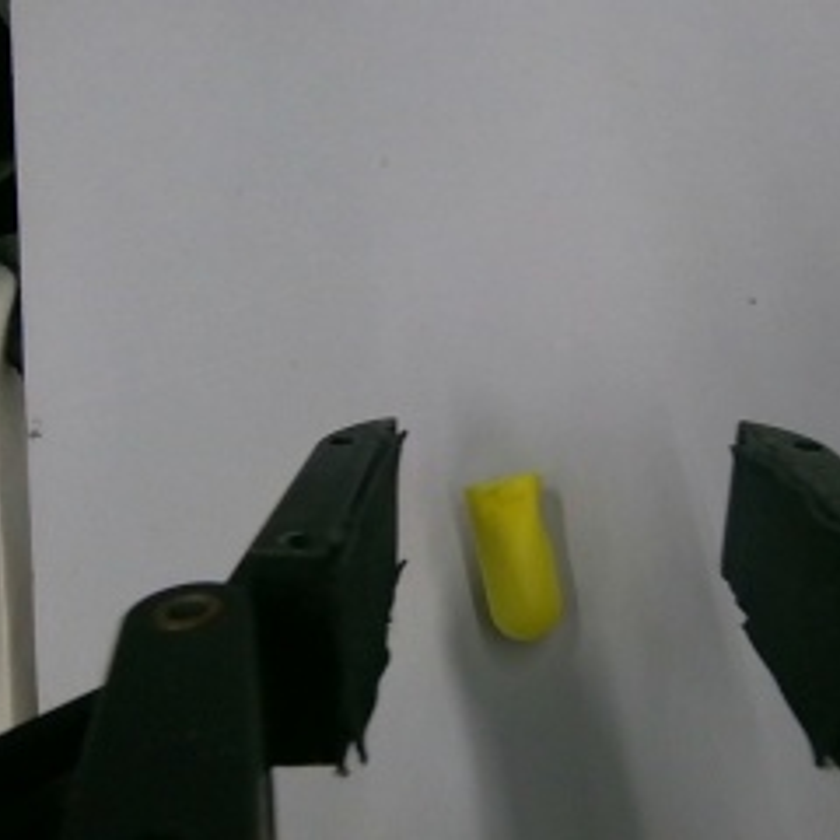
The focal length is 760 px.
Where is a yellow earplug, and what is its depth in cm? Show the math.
Location: (512, 544)
Edge pixels: (501, 482), (533, 639)
Size in pixels = √((533 − 501)² + (639 − 482)²) = 160 px
True size ≈ 2.4 cm
Depth = focal length × true size / size in pixels = 760 × 2.4 / 160 = 11.4 cm
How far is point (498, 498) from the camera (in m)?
0.12
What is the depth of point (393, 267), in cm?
13.9
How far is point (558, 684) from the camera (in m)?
0.12
